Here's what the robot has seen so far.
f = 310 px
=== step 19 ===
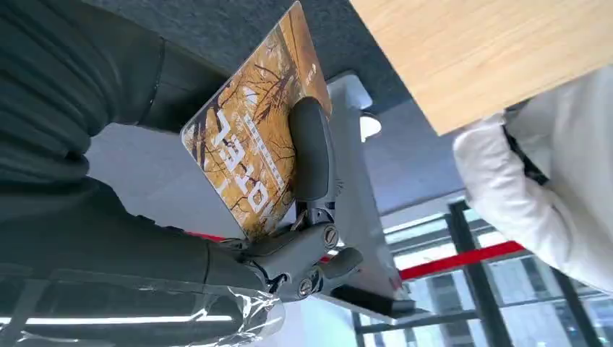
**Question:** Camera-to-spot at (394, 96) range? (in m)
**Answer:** 1.57 m.

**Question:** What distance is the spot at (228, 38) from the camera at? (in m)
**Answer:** 1.16 m.

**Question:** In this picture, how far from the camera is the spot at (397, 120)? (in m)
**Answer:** 1.72 m.

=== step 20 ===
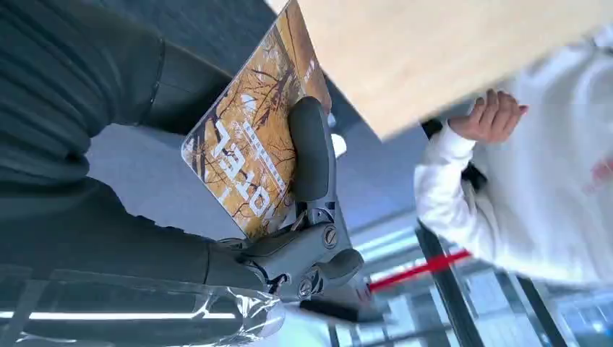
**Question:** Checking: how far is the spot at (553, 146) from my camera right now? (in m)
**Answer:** 0.60 m.

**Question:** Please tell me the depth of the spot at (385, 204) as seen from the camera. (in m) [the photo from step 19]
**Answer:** 2.89 m.

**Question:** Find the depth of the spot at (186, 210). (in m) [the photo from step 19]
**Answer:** 2.28 m.

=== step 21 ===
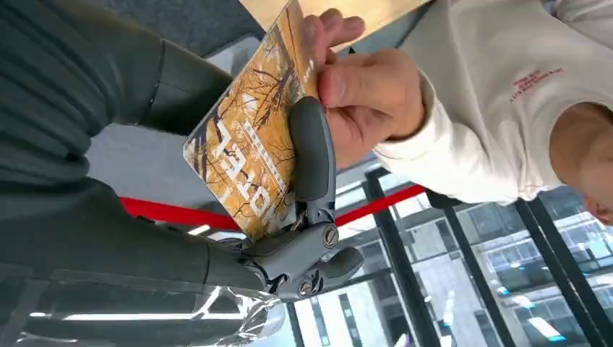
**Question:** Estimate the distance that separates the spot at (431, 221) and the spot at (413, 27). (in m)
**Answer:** 2.49 m.

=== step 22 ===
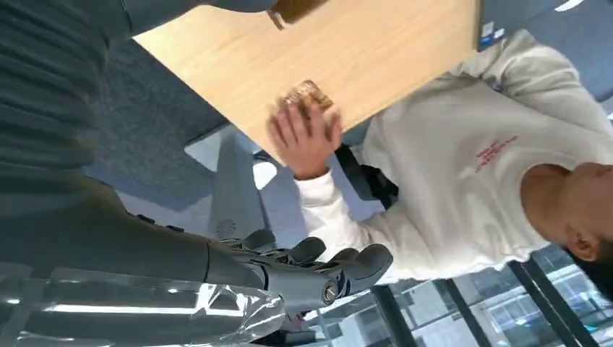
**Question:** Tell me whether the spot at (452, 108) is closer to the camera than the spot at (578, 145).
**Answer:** No.

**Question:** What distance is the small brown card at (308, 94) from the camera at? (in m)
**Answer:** 0.51 m.

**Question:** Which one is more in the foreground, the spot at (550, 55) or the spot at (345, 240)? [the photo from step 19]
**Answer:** The spot at (550, 55).

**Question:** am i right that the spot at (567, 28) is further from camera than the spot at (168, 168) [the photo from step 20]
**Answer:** No.

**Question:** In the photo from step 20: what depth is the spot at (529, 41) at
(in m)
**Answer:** 0.44 m.

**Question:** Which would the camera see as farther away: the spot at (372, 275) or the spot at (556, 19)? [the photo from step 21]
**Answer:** The spot at (372, 275).

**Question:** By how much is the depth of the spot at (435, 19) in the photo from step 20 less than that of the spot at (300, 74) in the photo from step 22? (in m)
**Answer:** 0.09 m.

